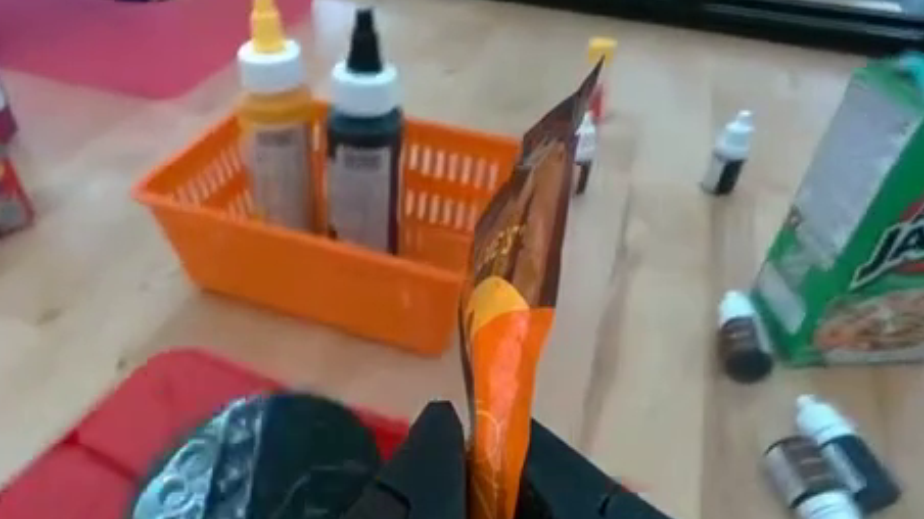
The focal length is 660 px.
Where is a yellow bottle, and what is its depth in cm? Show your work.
Location: (274, 111)
Endpoints: (237, 109), (311, 107)
Span in the image = √((311 − 237)² + (109 − 107)²) = 74 px
Physical span ≈ 3.3 cm
Depth = focal length × physical span / span in the image = 660 × 3.3 / 74 = 29.4 cm
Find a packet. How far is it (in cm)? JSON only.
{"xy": [512, 285], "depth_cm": 9.7}
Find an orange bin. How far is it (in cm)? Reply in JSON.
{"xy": [379, 295], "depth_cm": 26.6}
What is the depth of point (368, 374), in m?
0.281
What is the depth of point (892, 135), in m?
0.226
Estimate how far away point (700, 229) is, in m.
0.369
